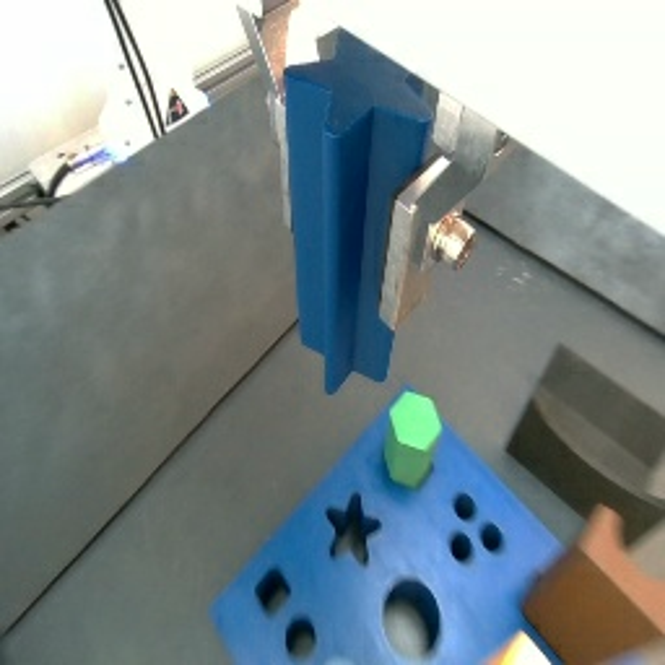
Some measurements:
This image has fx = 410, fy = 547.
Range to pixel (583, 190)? 0.518 meters.
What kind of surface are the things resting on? A flat, dark grey surface
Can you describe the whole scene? A metal gripper holds a blue star-shaped block above a blue board with holes of several shapes. A green hexagonal peg stands in the board, and a brown block and a dark grey block with a curved side are on the right. Grey panels surround the area, with some cables at the top left.
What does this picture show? A gripper is holding a blue star-shaped block over a blue shape-sorting board that has a green peg in it.
